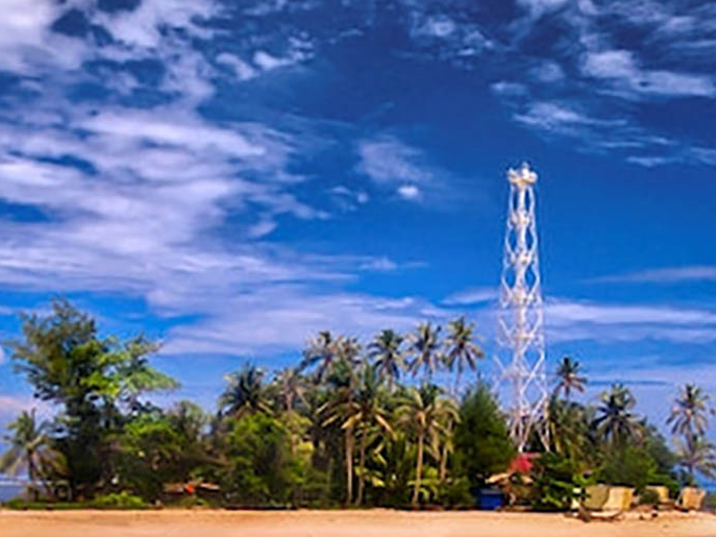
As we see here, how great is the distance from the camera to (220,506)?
229ft

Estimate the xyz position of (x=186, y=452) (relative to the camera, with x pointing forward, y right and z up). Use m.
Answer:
(70.53, -10.64, -11.37)

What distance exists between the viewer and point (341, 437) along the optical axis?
240 feet

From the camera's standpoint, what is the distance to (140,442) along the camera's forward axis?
69.7 m

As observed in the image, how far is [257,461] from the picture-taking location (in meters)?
69.8

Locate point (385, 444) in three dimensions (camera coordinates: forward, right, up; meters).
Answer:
(71.50, 1.70, -11.07)

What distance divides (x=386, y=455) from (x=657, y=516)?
17.8 meters

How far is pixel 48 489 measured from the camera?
70.8 metres

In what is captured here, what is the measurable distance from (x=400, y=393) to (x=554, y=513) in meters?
12.0

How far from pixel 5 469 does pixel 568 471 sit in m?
34.6

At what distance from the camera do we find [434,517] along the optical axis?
6349cm

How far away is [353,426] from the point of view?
70.0 meters

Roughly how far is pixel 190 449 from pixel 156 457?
2.15m

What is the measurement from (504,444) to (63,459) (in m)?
28.4

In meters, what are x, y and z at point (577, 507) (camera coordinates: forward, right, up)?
(71.34, 13.78, -14.98)

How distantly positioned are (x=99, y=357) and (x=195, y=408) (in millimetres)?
6840

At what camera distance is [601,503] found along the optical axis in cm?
7371

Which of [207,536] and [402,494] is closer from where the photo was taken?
[207,536]

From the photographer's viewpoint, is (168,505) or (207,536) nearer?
(207,536)

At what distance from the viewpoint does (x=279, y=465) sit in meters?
69.8
